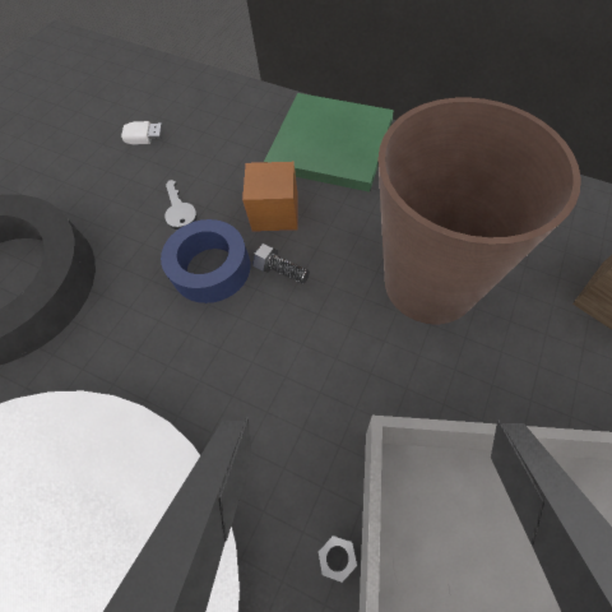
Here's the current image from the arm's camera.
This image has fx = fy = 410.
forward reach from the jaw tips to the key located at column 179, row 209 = 7 inches
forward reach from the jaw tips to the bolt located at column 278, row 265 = 6 inches
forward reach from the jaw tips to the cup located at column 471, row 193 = 5 inches
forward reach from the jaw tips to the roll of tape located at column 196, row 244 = 6 inches
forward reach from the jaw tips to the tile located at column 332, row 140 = 9 inches
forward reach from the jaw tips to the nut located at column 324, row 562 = 1 inch
